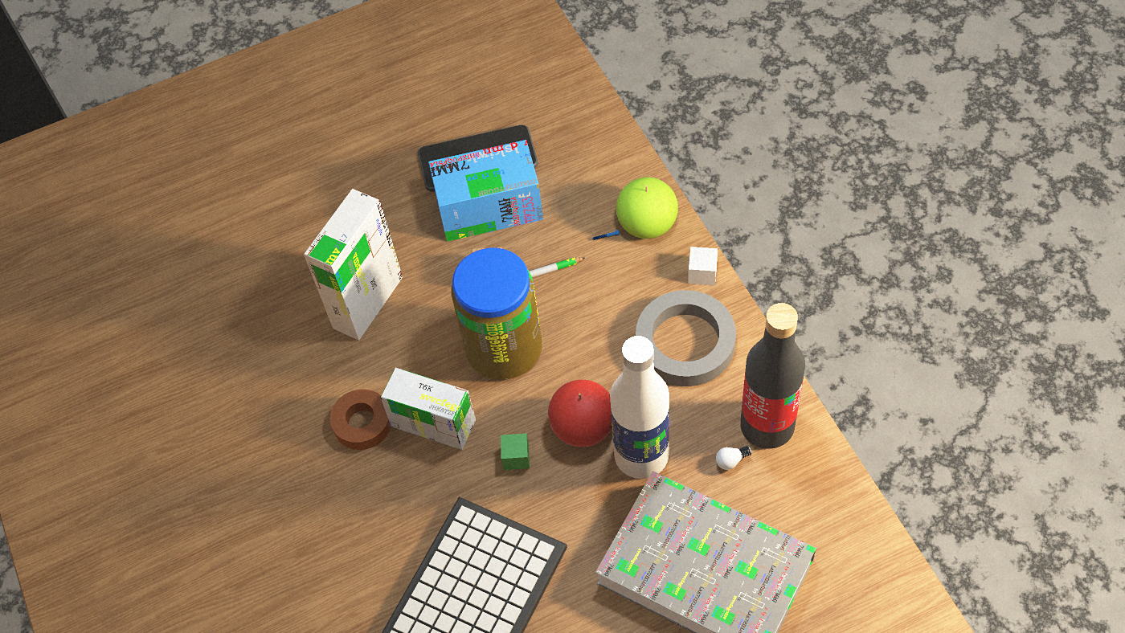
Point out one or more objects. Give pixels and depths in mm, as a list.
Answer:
- jar (497, 313): 1493 mm
- book (704, 562): 1451 mm

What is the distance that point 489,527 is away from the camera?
1.504 meters

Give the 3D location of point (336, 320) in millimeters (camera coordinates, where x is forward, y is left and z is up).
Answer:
(1640, 262, -5)

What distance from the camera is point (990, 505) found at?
233.2 cm

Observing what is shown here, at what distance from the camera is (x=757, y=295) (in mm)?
2570

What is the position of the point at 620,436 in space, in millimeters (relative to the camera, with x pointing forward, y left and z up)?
(1471, -61, -125)

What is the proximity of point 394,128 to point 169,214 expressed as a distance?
30.2 cm

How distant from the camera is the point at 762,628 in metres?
1.411

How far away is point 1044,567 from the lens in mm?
2272

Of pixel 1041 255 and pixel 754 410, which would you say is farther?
pixel 1041 255

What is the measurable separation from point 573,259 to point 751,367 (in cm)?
32.8

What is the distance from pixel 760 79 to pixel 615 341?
134.3cm

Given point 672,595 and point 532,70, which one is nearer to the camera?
point 672,595

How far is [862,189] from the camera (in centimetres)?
267.5

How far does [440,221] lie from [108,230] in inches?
16.36

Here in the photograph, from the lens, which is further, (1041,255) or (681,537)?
(1041,255)

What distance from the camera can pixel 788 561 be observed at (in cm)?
144.6

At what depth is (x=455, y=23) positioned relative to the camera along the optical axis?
1.903 m
